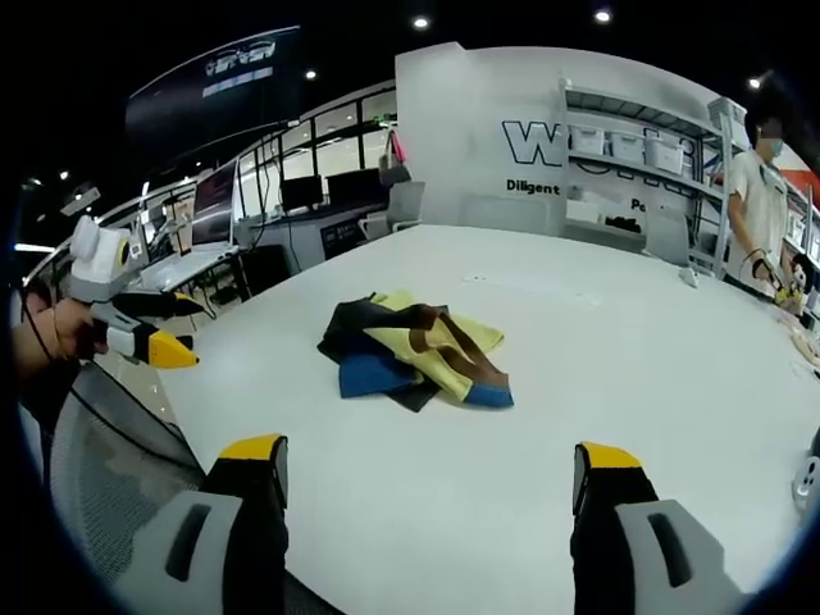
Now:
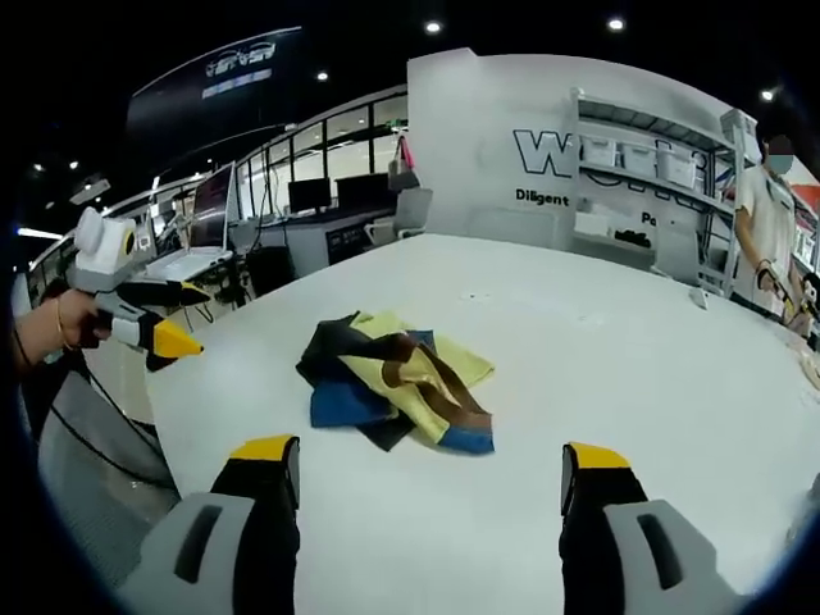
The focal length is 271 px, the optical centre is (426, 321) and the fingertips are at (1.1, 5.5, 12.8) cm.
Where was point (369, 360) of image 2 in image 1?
[395, 329]
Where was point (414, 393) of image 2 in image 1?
[437, 359]
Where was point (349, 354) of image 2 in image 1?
[373, 326]
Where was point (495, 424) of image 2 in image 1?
[511, 382]
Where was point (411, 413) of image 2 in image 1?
[436, 376]
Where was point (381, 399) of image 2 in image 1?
[406, 366]
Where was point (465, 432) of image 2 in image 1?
[488, 388]
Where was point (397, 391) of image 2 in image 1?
[423, 356]
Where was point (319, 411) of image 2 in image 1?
[348, 383]
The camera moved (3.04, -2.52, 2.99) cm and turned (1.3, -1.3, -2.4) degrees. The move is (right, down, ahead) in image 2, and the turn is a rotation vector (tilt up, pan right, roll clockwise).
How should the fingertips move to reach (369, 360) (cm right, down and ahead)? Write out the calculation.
In image 1: (395, 329)
Lens distortion: small
Corrected for the turn = (395, 329) rotated by (-1.3, 1.3, 2.4) degrees = (401, 334)
Disparity in x = 401 - 369 = 32 px
Pixels from centre = 401 - 426 = -25 px
Depth = (focal length * move right - pixels from centre * move ahead) / disparity = (271 * 3.04 - (-25) * 2.99) / 32 = (823.84 - (-74.75)) / 32 = 898.59 / 32 = 28.1 cm
Right of the camera: about -6.0 cm
Down from the camera: about 4.2 cm
From the fingertips = (right, down, depth) - fingertips = (-6.0, 4.2, 28.1) - (1.1, 5.5, 12.8) = (-7.1, -1.3, 15.3) cm
Between the fingers? no
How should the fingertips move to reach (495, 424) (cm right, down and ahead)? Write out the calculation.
In image 1: (511, 382)
Lens distortion: too large to triangulate
Depth: about 26.6 cm
Right of the camera: about 7.3 cm
Down from the camera: about 11.0 cm
From the fingertips = (right, down, depth) - fingertips = (7.3, 11.0, 26.6) - (1.1, 5.5, 12.8) = (6.2, 5.5, 13.8) cm
Between the fingers? no
